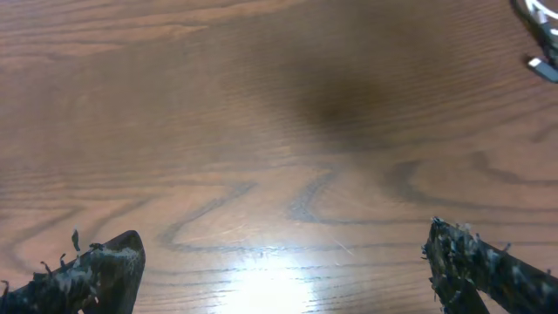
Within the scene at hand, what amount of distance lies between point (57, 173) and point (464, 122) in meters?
0.43

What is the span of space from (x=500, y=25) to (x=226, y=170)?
0.989 feet

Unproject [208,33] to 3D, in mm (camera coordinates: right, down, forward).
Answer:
(-75, -135, 312)

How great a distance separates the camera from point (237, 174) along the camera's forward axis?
28.7 centimetres

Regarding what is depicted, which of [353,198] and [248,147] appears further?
[248,147]

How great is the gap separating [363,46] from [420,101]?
0.259 ft

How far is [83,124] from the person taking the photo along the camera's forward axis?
32.0 centimetres

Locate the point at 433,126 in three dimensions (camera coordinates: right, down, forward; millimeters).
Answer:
(148, -27, 265)

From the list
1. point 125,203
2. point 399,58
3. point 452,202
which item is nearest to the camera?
point 452,202

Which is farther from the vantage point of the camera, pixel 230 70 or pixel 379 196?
pixel 230 70

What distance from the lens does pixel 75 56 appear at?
1.094ft

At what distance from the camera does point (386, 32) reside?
0.933ft

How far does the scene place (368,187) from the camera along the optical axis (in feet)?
0.88

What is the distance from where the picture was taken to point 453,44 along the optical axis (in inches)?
10.74

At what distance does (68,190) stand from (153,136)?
0.12 m

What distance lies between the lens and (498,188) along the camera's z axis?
25.0 centimetres

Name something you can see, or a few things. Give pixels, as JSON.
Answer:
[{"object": "white cable", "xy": [543, 20]}]

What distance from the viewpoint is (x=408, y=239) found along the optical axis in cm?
25.6
